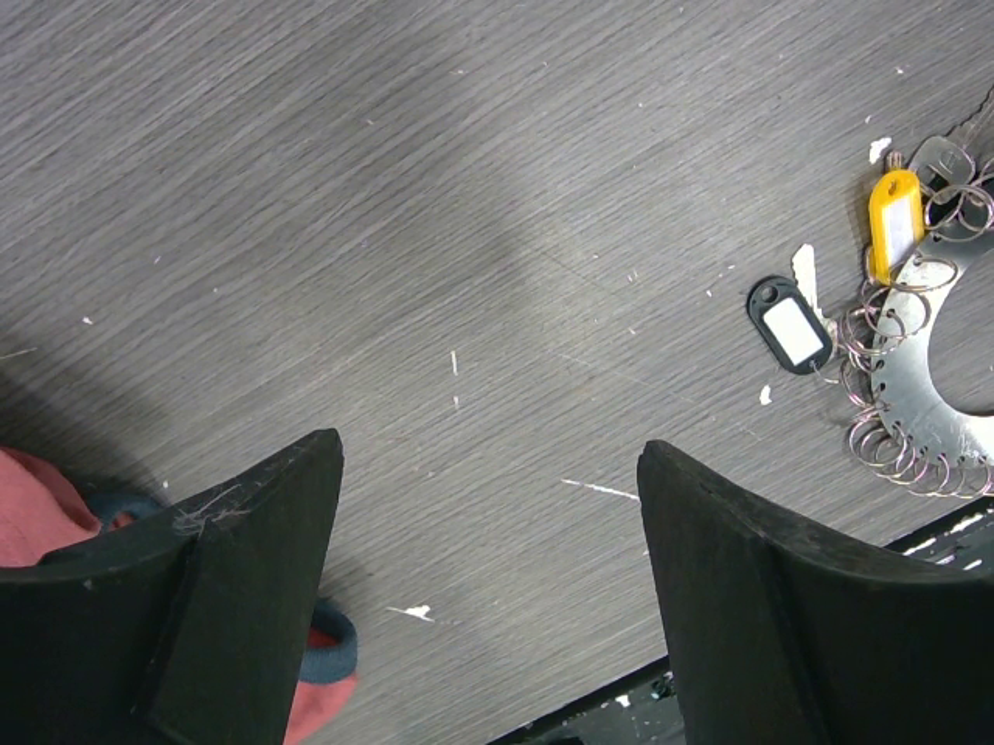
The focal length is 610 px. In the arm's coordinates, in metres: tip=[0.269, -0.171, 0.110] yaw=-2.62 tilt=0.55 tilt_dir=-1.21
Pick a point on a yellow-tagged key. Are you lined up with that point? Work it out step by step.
Yellow-tagged key: pixel (895, 200)
Going straight down, the gripper lands at: (466, 334)
Error right in the image ≈ 0.166 m
Error up in the image ≈ 0.054 m
Image right, in the arm's axes = (cos(yaw), sin(yaw)) = (cos(-2.62), sin(-2.62)) = (-0.867, -0.498)
Image up, in the arm's axes = (-sin(yaw), cos(yaw)) = (0.498, -0.867)
Move = error right × image right + error up × image up = 0.166 × (-0.867, -0.498) + 0.054 × (0.498, -0.867) = (-0.117, -0.129) m
New position = tip + move = (0.269, -0.171) + (-0.117, -0.129) = (0.152, -0.300) m
Distance to move = √((-0.117)² + (-0.129)²) = 0.174 m
Lined up (within 0.02 m)? 0.174 ≥ 0.02, so no
